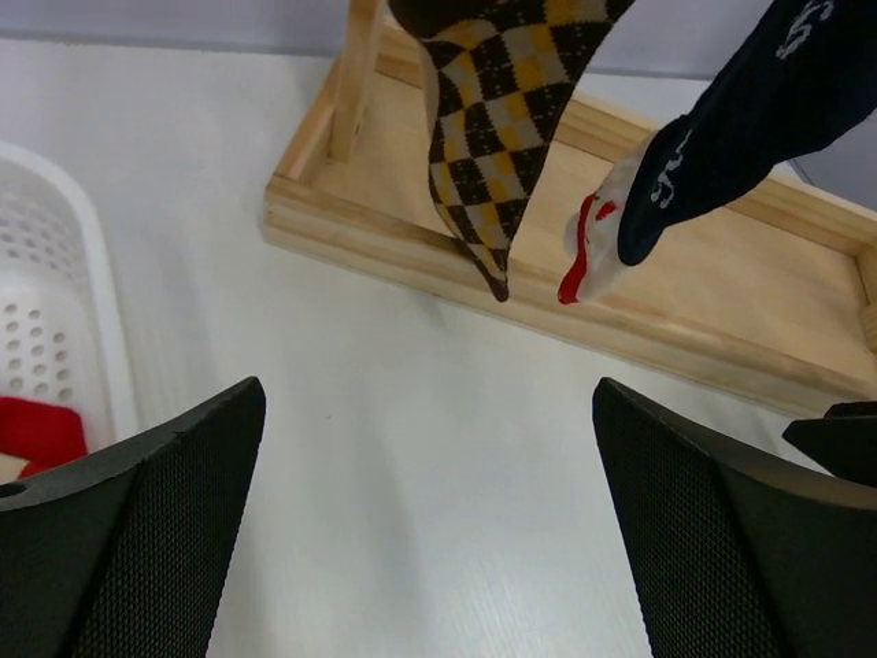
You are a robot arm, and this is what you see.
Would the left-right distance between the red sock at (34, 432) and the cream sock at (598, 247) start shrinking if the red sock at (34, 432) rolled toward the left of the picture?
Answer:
no
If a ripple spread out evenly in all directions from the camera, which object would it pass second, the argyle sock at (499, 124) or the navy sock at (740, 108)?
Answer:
the argyle sock
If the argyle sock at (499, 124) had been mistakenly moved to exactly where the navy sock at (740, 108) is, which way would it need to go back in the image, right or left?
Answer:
left
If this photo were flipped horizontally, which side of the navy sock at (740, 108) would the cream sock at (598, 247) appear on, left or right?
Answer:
right
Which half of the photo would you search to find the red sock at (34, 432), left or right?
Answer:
left
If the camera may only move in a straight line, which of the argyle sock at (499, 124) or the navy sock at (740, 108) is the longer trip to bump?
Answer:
the argyle sock
